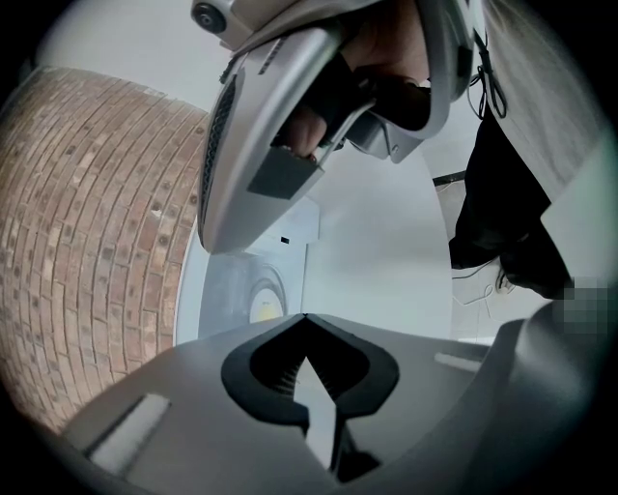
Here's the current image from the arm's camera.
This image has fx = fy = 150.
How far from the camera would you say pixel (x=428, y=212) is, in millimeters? 201
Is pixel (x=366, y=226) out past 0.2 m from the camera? Yes.
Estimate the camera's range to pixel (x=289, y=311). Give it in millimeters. 287
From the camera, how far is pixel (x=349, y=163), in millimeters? 345
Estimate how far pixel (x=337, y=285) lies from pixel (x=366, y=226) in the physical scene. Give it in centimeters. 12.9
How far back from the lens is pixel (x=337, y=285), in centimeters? 27.9
